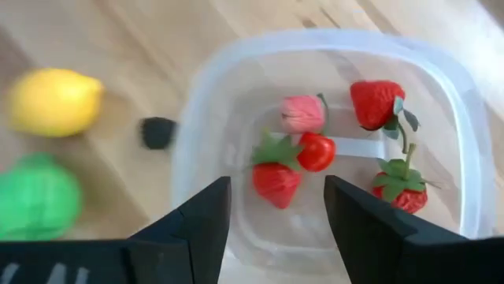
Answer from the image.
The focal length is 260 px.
Setting something down next to the tupperware at (277, 65) but not between the tupperware at (277, 65) and the green fruit at (39, 186), which side of the tupperware at (277, 65) should it go, left or right?
Right.
Suppose the green fruit at (39, 186) was accidentally set down in the tupperware at (277, 65)'s spot. To return it, should it go right or left in this view?
Left.
Scanning the photo from top to bottom, do you reach the green fruit at (39, 186) after the tupperware at (277, 65)?
Yes.
